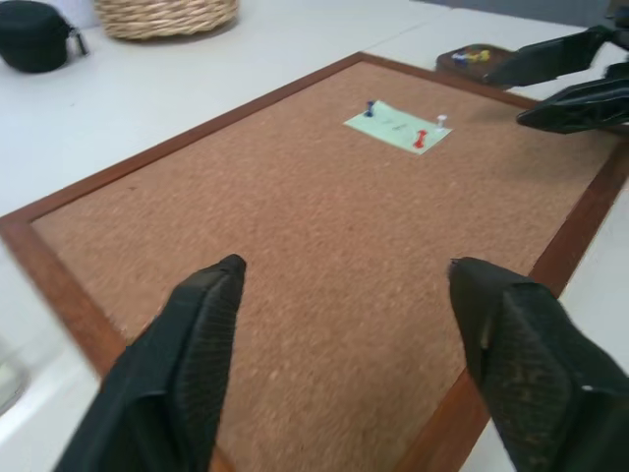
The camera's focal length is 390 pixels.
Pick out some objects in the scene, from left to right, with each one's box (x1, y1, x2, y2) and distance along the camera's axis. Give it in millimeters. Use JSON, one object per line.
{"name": "cork board", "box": [29, 59, 617, 472], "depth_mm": 178}
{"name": "green paper note", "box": [345, 100, 452, 154], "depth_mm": 318}
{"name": "brown push pin box", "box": [436, 43, 513, 83], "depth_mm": 425}
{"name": "blue push pin", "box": [451, 51, 467, 67], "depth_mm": 436}

